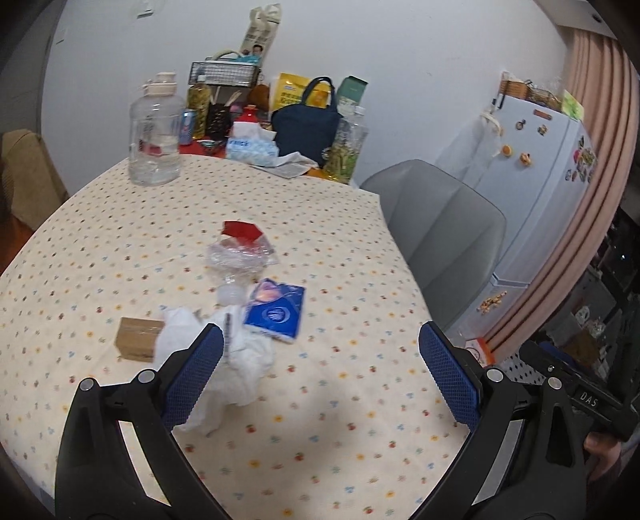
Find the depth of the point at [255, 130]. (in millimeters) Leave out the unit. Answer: 571
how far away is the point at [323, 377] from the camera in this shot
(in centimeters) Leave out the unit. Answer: 21.9
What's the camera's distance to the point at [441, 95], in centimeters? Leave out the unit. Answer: 88.8
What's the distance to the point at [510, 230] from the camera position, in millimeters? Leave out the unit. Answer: 852
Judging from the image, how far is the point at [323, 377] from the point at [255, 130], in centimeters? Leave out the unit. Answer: 59.6
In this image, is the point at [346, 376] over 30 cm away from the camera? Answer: nope
